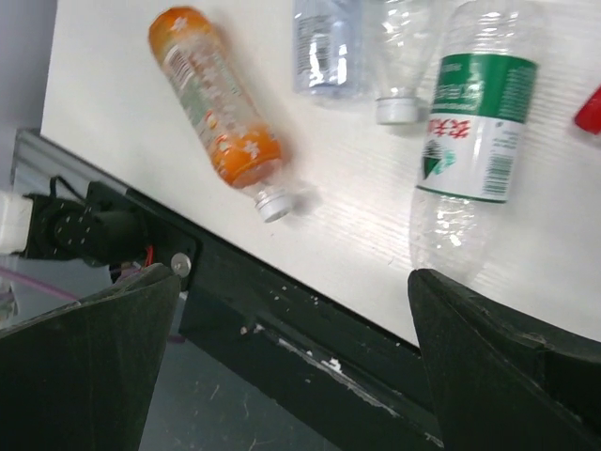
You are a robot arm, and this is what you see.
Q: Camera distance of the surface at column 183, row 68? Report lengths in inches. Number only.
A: 14.5
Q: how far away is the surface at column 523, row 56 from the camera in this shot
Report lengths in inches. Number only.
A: 9.8
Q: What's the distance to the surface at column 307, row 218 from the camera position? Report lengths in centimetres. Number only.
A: 39.5
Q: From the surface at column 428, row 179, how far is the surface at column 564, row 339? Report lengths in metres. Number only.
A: 0.211
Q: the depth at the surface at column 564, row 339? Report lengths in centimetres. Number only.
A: 8.0
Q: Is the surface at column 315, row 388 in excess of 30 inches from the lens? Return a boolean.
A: False
